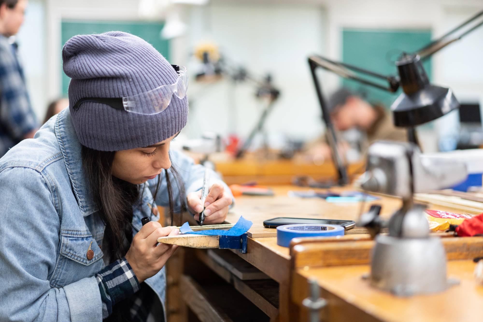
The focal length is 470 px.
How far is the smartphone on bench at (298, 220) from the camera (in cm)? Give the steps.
Opposite edges: (263, 221), (355, 224)
True size ≈ 18.8 cm
Size in the image = √((355 - 263)² + (224 - 221)²) = 92 px
Depth = focal length · true size / size in the image = 470 · 18.8 / 92 = 96.0 cm
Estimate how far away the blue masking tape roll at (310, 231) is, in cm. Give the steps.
Opposite edges: (276, 236), (344, 232)
True size ≈ 11.6 cm
Size in the image = √((344 - 276)² + (236 - 232)²) = 68 px
Depth = focal length · true size / size in the image = 470 · 11.6 / 68 = 80.2 cm
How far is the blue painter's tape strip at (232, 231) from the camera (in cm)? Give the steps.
Opposite edges: (180, 231), (252, 223)
True size ≈ 14.1 cm
Size in the image = √((252 - 180)² + (231 - 223)²) = 72 px
Depth = focal length · true size / size in the image = 470 · 14.1 / 72 = 92.0 cm
